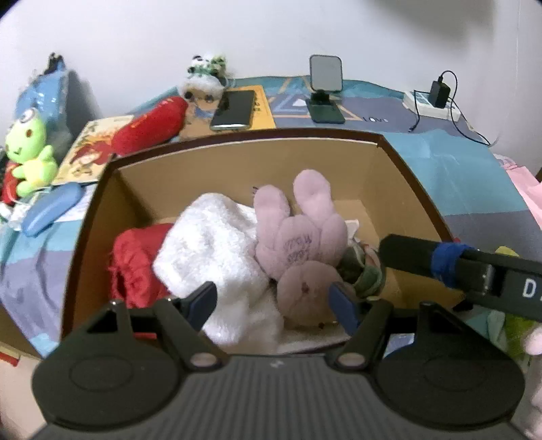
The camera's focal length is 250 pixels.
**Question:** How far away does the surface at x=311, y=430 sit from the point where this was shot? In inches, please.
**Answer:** 1.4in

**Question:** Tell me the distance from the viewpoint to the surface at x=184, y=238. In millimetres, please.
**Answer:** 196mm

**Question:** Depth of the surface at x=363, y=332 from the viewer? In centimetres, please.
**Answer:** 7.3cm

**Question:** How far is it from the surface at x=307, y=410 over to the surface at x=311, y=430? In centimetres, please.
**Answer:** 0.6cm

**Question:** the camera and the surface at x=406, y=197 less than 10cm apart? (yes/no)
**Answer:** no

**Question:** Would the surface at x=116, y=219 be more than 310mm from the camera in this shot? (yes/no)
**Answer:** no

